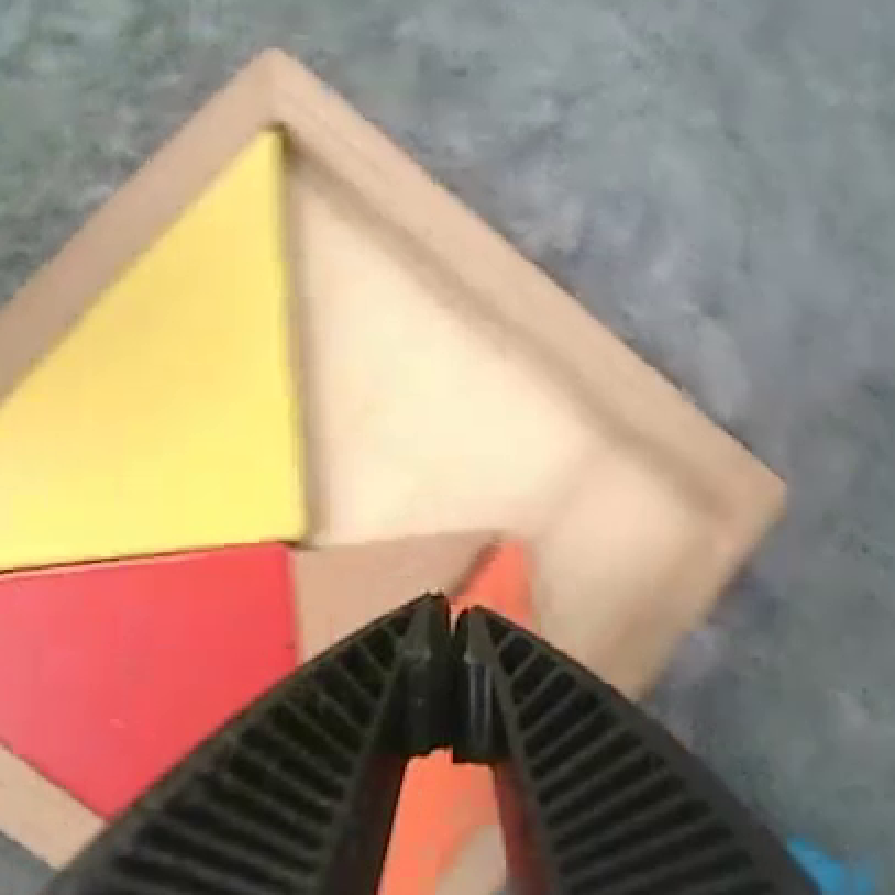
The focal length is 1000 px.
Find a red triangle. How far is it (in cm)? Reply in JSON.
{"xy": [91, 658], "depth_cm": 15.7}
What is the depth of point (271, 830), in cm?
8.8
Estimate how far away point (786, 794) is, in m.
0.187
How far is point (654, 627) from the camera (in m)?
0.176
